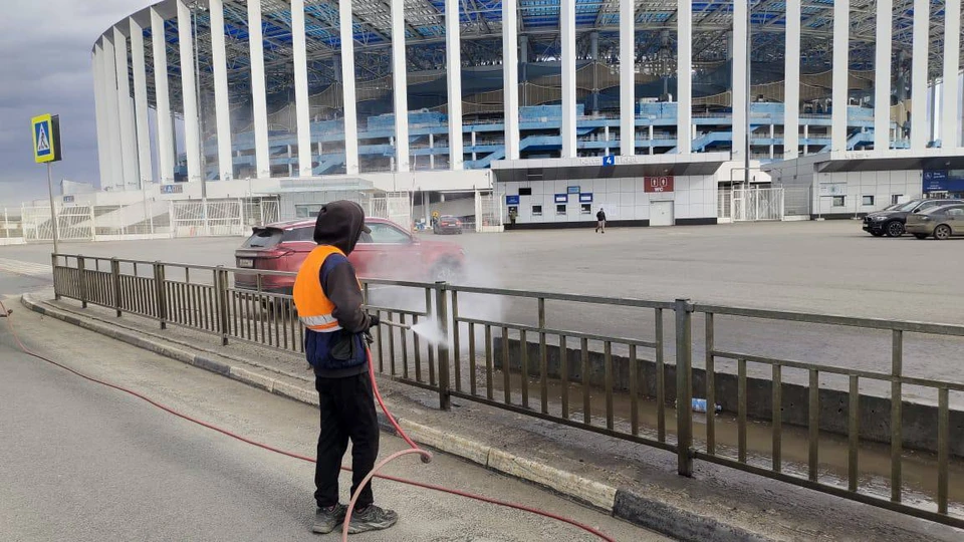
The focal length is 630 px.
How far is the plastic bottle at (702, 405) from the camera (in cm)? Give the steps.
Edges: (691, 404), (722, 408)
True span ≈ 28.2 cm
Span in pixels = √((722 - 691)² + (408 - 404)²) = 31 px
Distance = focal length × true span / span in pixels = 630 × 28.2 / 31 = 573.1 cm
